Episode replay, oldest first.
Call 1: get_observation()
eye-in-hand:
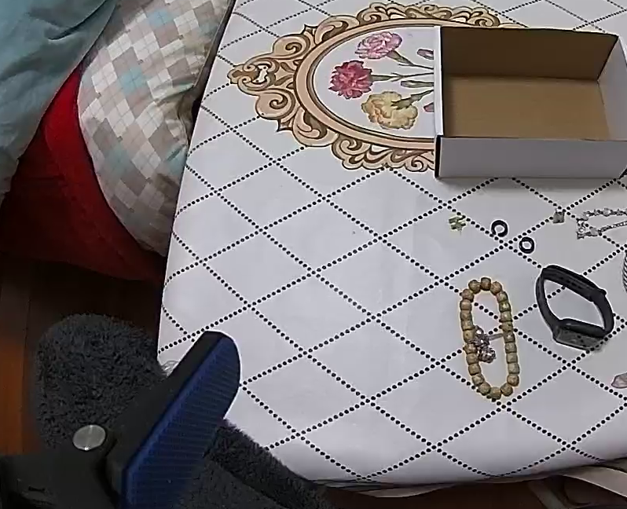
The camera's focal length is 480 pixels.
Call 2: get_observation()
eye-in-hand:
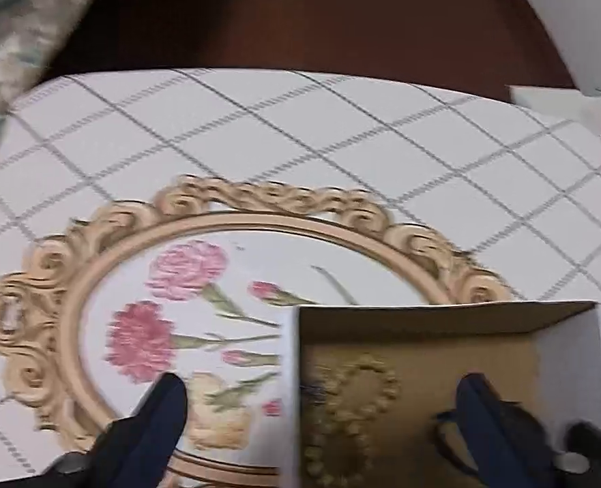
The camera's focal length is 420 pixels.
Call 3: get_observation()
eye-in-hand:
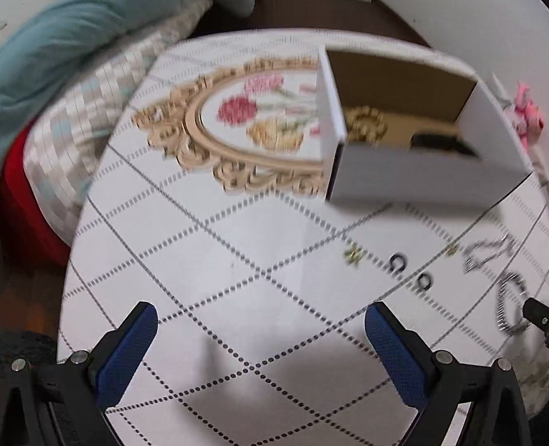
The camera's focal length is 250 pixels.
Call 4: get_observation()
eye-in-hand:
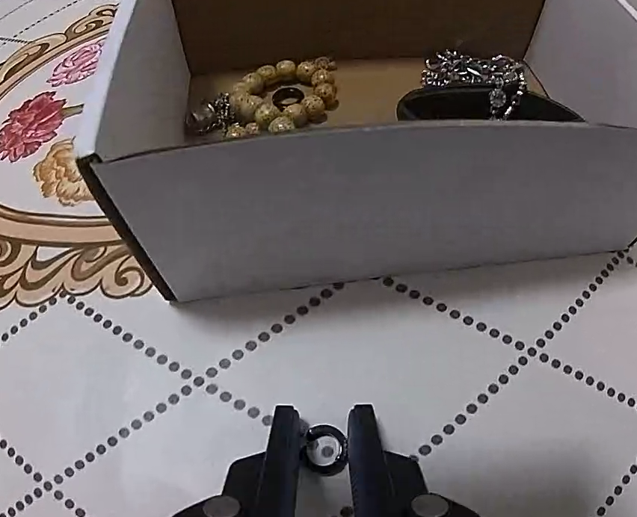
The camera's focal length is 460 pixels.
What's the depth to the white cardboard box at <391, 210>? Approx. 115 mm
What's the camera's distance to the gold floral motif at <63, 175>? Approx. 175 mm
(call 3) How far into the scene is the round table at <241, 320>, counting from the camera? Approx. 165 mm
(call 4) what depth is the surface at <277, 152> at Approx. 91 mm
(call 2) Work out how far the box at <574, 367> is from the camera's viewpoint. Approx. 205 mm
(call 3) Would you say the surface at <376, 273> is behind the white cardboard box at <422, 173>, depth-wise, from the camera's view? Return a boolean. True
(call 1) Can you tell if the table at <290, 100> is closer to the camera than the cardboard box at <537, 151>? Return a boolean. False
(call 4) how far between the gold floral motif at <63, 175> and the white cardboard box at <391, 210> Approx. 144 mm
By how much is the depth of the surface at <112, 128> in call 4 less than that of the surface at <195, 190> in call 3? 112 mm
